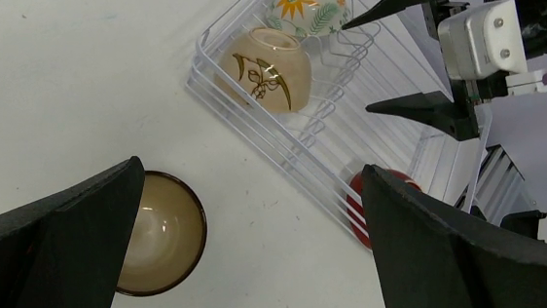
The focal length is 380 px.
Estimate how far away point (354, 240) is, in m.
0.536
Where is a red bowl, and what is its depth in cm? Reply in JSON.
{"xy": [352, 206], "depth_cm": 51.2}
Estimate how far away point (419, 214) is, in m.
0.094
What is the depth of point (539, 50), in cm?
30.5
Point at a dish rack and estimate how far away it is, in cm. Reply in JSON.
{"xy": [320, 144], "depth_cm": 55.9}
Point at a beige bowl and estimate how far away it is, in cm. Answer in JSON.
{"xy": [168, 235], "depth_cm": 40.1}
